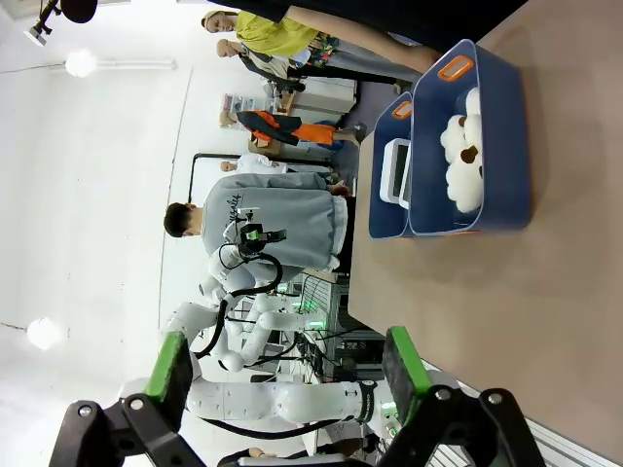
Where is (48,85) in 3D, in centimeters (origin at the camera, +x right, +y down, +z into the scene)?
(-367.3, -215.8, 356.6)

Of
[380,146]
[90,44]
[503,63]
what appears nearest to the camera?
[503,63]

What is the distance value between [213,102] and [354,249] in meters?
3.84

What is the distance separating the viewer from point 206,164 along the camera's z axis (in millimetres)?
4288

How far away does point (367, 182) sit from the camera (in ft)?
3.62

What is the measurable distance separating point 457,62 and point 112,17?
4240 millimetres

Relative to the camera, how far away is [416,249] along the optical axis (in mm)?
743

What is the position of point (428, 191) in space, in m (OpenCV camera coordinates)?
(0.202, -0.085, 0.586)

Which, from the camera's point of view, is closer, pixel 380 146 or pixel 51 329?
pixel 380 146

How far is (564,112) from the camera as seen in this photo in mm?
346

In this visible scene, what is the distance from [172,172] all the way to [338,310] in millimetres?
3035

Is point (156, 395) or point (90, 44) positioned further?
point (90, 44)

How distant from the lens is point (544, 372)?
0.35 m

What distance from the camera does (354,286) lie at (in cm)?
113.1

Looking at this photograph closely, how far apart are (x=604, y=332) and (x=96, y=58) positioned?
5.30 metres

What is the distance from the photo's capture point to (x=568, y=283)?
337 millimetres

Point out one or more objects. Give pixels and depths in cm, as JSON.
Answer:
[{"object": "plush bin", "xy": [487, 137], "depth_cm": 38.7}, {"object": "basket", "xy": [384, 195], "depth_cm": 72.2}, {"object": "clock", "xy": [397, 170], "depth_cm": 70.0}]

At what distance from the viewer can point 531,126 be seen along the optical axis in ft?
1.34
